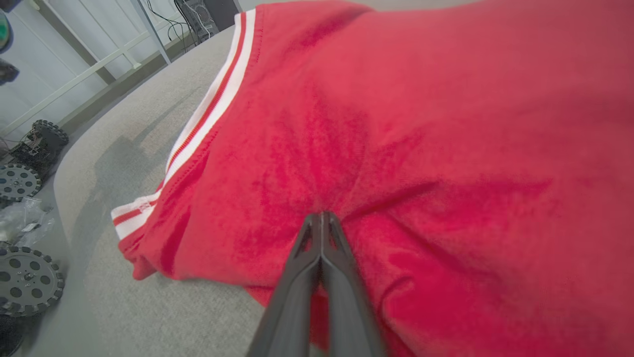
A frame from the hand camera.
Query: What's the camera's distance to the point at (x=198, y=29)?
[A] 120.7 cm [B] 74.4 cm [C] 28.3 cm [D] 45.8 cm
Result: [A] 120.7 cm
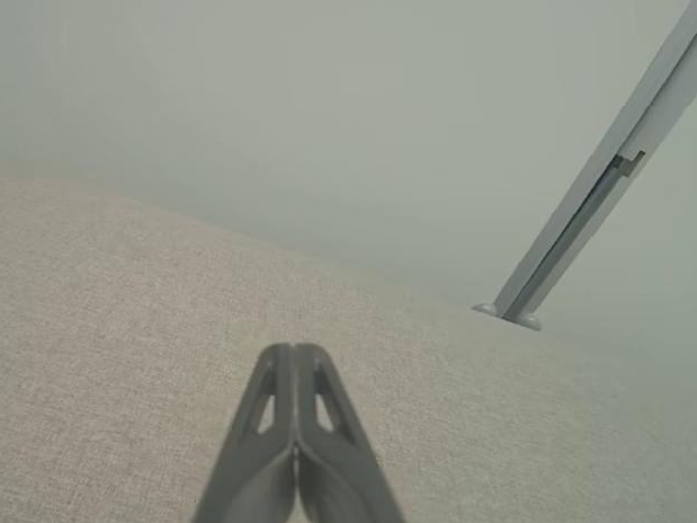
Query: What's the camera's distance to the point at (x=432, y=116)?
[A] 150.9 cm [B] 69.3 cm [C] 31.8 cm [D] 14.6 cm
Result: [B] 69.3 cm
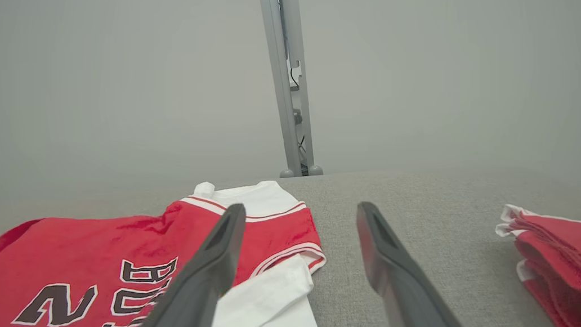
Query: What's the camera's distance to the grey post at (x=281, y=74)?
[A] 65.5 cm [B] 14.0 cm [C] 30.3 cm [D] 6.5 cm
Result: [A] 65.5 cm
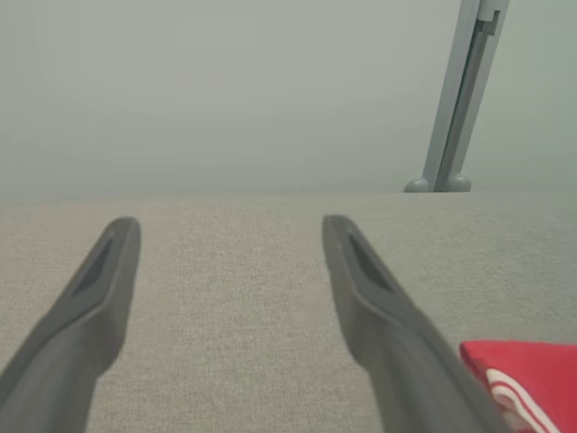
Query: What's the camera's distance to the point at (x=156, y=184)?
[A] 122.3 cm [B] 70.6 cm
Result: [B] 70.6 cm
